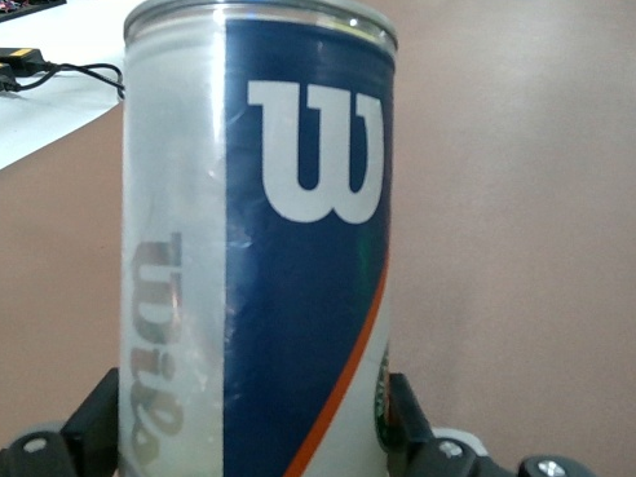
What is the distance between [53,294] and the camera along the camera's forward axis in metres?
0.331

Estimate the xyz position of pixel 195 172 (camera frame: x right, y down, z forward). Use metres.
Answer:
(-0.026, -0.014, 0.104)

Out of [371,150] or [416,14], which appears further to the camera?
[416,14]

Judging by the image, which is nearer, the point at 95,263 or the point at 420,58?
the point at 95,263

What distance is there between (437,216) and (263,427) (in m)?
0.316

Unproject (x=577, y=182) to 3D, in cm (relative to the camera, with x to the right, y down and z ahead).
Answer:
(21.7, -4.7, 43.0)

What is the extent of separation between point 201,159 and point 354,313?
0.159ft

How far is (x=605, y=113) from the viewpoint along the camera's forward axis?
53.9 centimetres

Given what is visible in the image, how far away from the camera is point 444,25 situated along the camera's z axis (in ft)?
2.750

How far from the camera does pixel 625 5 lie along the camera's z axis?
2.941ft

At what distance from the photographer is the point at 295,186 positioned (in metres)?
0.106

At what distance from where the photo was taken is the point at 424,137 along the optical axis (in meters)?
0.504

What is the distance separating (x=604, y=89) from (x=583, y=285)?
368 millimetres

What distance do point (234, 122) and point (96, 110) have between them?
57.4cm

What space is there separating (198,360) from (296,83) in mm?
61

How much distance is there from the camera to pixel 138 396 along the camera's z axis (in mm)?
110

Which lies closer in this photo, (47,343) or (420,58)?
(47,343)

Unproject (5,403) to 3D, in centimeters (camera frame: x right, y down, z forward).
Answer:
(-16.9, 8.9, 26.2)

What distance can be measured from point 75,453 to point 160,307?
0.044 meters

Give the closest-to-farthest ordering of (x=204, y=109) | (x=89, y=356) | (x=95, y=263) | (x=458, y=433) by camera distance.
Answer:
(x=204, y=109) < (x=458, y=433) < (x=89, y=356) < (x=95, y=263)

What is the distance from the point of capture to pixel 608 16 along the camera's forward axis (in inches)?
33.31

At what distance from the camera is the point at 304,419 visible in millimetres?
107

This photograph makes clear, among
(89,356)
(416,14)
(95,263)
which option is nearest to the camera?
(89,356)
